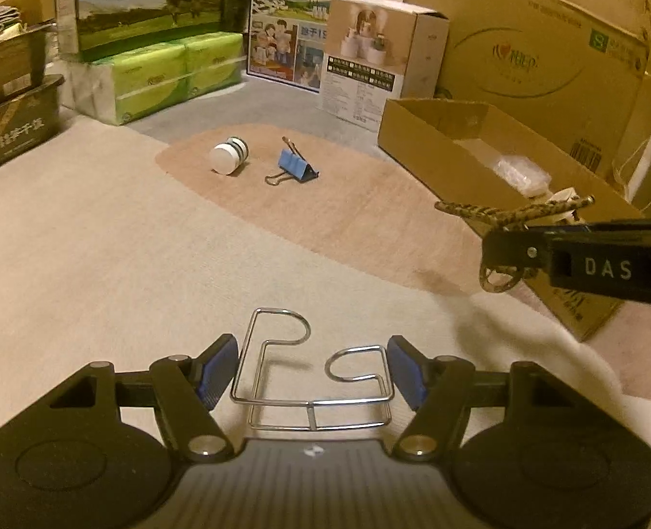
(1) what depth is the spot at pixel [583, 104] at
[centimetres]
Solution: 39.5
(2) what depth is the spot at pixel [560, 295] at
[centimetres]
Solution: 26.0
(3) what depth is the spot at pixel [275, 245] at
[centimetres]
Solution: 28.6
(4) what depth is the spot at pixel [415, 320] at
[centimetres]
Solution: 24.9
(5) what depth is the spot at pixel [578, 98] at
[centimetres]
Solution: 39.5
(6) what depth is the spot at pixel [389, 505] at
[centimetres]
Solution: 4.6
